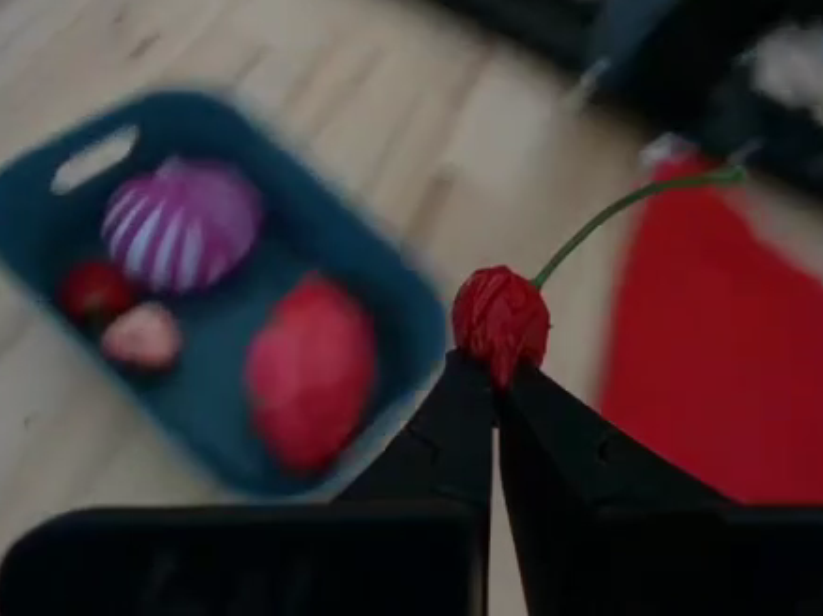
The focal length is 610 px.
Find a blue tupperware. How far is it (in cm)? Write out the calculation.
Pixel: (217, 354)
Edges: (119, 382), (317, 178)
Span in pixels = √((317 − 119)² + (382 − 178)²) = 284 px
Physical span ≈ 11.2 cm
Depth = focal length × physical span ÷ span in pixels = 610 × 11.2 ÷ 284 = 24.1 cm
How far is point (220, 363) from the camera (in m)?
0.253
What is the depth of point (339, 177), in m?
0.316
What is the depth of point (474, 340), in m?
0.104
